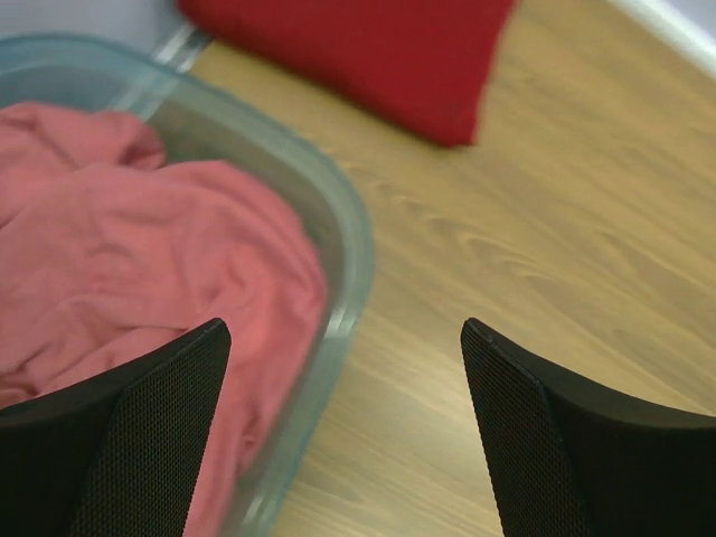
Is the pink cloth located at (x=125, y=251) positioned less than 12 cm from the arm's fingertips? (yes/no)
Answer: no
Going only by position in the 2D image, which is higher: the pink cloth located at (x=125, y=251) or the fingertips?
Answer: the pink cloth located at (x=125, y=251)
